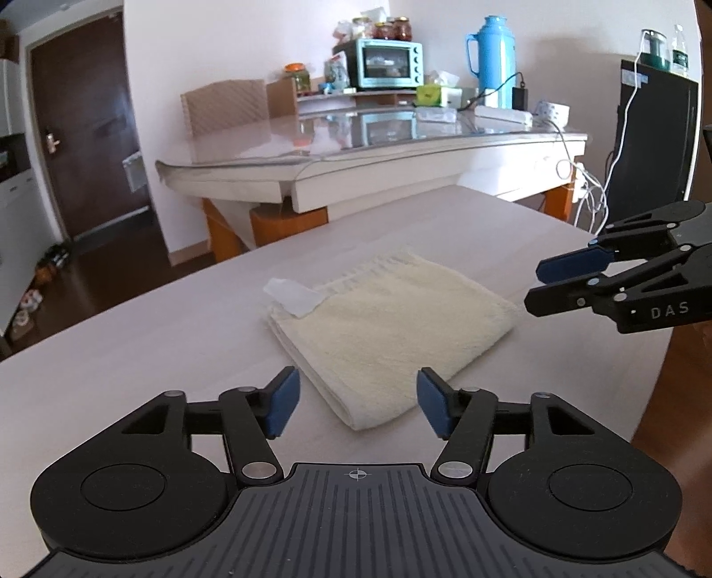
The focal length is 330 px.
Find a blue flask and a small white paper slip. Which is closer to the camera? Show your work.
Blue flask: pixel (495, 39), depth: about 72.6 cm
Small white paper slip: pixel (297, 299), depth: about 25.0 cm
Compare the depths: 25.0 < 72.6
Closer: small white paper slip
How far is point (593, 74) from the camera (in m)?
0.853
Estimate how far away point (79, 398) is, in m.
0.190
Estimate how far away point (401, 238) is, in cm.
37.1
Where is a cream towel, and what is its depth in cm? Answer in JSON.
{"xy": [401, 314], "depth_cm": 24.6}
